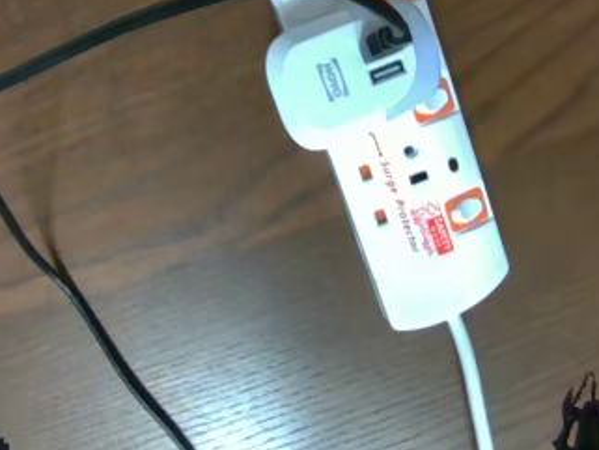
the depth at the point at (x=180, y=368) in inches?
about 12.8 inches
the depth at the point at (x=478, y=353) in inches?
about 13.1 inches
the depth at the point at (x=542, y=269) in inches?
about 12.9 inches
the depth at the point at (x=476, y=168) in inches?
about 11.7 inches
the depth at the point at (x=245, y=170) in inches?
about 12.2 inches
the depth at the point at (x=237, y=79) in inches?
about 11.9 inches
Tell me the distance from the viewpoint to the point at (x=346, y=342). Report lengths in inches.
about 12.9 inches
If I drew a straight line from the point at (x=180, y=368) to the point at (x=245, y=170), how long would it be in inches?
about 4.5 inches
